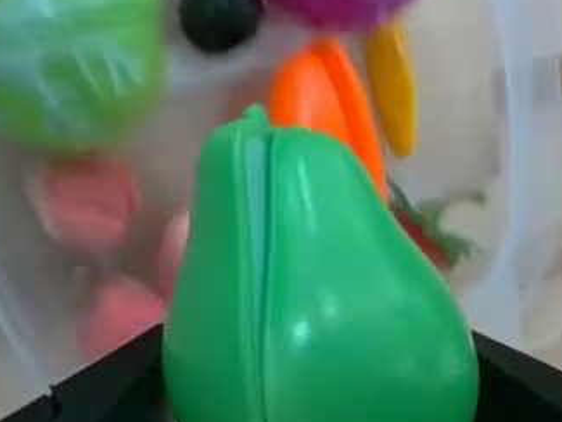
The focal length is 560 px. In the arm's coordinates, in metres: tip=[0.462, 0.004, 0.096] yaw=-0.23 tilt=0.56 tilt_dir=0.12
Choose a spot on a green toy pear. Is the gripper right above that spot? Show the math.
Green toy pear: pixel (306, 341)
Spot straight below the gripper: (312, 349)
Gap right in the image ≈ -0.020 m
Gap up in the image ≈ 0.013 m
Image right, in the arm's axes = (cos(yaw), sin(yaw)) = (cos(-0.23), sin(-0.23)) = (0.974, -0.228)
Image up, in the arm's axes = (-sin(yaw), cos(yaw)) = (0.228, 0.974)
Move = gap right · image right + gap up · image up = -0.020 · (0.974, -0.228) + 0.013 · (0.228, 0.974) = (-0.017, 0.017) m
Goal = tip + move = (0.462, 0.004) + (-0.017, 0.017) = (0.445, 0.021) m
Distance to move = √((-0.017)² + 0.017²) = 0.024 m
Lined up (within 0.02 m)? 0.024 ≥ 0.02, so no
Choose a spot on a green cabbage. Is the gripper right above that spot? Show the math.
Green cabbage: pixel (57, 38)
Spot straight below the gripper: (312, 349)
Gap right in the image ≈ -0.037 m
Gap up in the image ≈ 0.061 m
Image right, in the arm's axes = (cos(yaw), sin(yaw)) = (cos(-0.23), sin(-0.23)) = (0.974, -0.228)
Image up, in the arm's axes = (-sin(yaw), cos(yaw)) = (0.228, 0.974)
Move = gap right · image right + gap up · image up = -0.037 · (0.974, -0.228) + 0.061 · (0.228, 0.974) = (-0.022, 0.068) m
Goal = tip + move = (0.462, 0.004) + (-0.022, 0.068) = (0.440, 0.072) m
Distance to move = √((-0.022)² + 0.068²) = 0.071 m
Lined up (within 0.02 m)? 0.071 ≥ 0.02, so no
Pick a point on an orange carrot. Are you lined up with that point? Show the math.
Orange carrot: pixel (327, 99)
Spot straight below the gripper: (312, 349)
Gap right in the image ≈ 0.039 m
Gap up in the image ≈ 0.054 m
Image right, in the arm's axes = (cos(yaw), sin(yaw)) = (cos(-0.23), sin(-0.23)) = (0.974, -0.228)
Image up, in the arm's axes = (-sin(yaw), cos(yaw)) = (0.228, 0.974)
Move = gap right · image right + gap up · image up = 0.039 · (0.974, -0.228) + 0.054 · (0.228, 0.974) = (0.050, 0.044) m
Goal = tip + move = (0.462, 0.004) + (0.050, 0.044) = (0.512, 0.048) m
Distance to move = √(0.050² + 0.044²) = 0.067 m
Lined up (within 0.02 m)? 0.067 ≥ 0.02, so no
